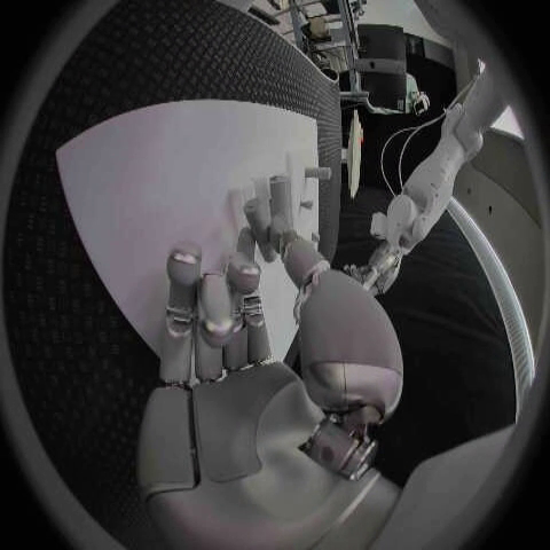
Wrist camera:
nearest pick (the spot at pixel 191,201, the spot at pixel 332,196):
The spot at pixel 191,201.
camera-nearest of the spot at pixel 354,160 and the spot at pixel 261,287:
The spot at pixel 261,287.
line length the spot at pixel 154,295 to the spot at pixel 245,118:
0.145 m.
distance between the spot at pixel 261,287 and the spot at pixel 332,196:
0.430 m.
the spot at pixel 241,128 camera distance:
0.116 m.
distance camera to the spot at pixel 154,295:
0.087 m.
